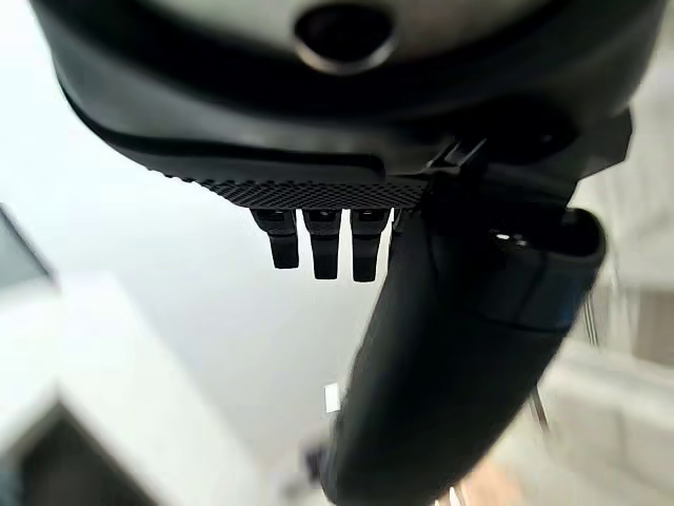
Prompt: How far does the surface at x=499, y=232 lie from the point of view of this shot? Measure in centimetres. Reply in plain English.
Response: The range from the camera to the surface at x=499, y=232 is 5.5 cm.

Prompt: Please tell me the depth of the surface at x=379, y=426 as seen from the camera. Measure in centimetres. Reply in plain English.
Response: In this image, the depth of the surface at x=379, y=426 is roughly 7.3 cm.

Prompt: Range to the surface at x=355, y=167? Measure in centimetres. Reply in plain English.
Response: The surface at x=355, y=167 lies at roughly 6.4 cm from the camera.

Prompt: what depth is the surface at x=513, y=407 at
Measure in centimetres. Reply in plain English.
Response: In camera coordinates, the surface at x=513, y=407 has a depth of 6.6 cm.

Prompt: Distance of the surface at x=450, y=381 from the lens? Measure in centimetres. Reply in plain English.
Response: The distance between the camera and the surface at x=450, y=381 comes out to 6.4 cm.

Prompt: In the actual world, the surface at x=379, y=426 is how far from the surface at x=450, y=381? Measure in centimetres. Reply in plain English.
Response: A straight line from the surface at x=379, y=426 to the surface at x=450, y=381 would be 2.1 cm long.

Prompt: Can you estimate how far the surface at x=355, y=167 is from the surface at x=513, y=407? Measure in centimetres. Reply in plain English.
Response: The direct distance between the surface at x=513, y=407 and the surface at x=355, y=167 works out to 5.9 cm.

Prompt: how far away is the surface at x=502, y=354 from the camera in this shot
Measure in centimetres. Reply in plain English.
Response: The distance from the camera to the surface at x=502, y=354 is 6.0 cm.

